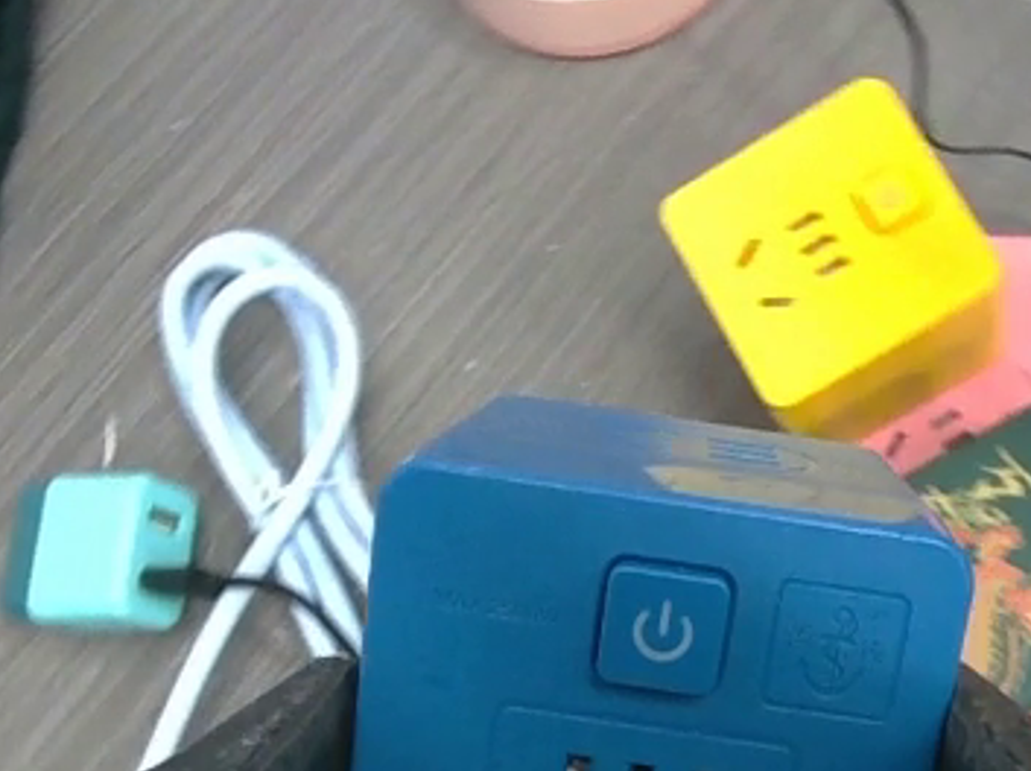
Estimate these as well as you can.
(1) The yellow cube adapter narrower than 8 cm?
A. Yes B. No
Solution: A. Yes
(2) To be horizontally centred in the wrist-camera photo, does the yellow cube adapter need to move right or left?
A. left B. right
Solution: A. left
